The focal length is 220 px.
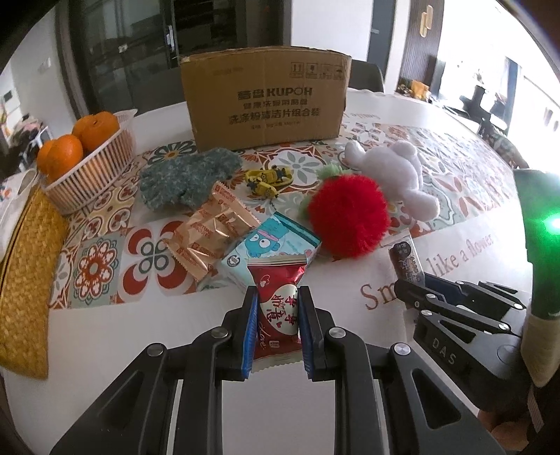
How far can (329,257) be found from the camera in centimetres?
19.9

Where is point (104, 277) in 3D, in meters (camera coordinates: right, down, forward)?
(-0.193, 0.044, 0.180)

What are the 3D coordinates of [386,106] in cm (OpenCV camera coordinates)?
(32.8, -39.4, 49.6)

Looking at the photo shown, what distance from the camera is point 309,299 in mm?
105

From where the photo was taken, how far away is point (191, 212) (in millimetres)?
233

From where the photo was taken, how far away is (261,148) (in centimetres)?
31.0

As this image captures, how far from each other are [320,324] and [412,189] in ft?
0.667

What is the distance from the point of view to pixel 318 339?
0.078 meters

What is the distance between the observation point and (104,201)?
25.3 cm

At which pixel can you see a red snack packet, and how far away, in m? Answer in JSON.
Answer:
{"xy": [278, 301], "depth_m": 0.109}

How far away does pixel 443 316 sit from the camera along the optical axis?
0.325 ft

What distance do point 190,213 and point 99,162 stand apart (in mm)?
192

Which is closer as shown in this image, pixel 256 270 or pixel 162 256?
pixel 256 270

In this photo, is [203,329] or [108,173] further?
[108,173]

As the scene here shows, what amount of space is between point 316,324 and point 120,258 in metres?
0.223

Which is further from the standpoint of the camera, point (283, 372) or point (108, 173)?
point (108, 173)

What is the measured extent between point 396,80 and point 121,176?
122.66 inches

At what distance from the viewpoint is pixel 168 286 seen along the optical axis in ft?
0.588
